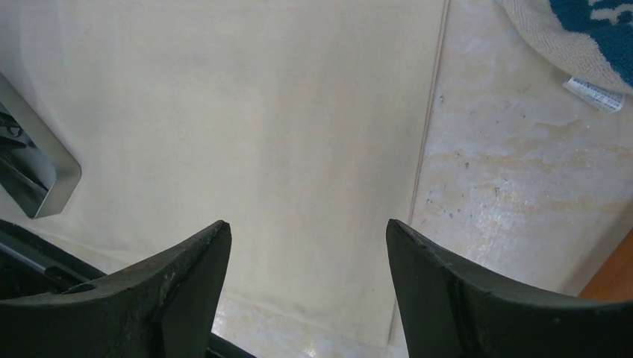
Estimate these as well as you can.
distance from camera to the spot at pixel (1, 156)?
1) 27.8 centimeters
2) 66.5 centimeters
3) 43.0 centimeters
3) 43.0 centimeters
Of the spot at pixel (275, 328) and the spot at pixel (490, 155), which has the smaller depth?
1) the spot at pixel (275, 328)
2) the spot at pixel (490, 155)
2) the spot at pixel (490, 155)
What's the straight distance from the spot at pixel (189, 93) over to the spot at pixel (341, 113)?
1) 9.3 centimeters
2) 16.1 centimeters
2) 16.1 centimeters
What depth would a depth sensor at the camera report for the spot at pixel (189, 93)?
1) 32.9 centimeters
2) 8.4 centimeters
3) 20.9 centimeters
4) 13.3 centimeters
1) 32.9 centimeters
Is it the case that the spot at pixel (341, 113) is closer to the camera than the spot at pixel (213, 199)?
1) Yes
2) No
1) Yes
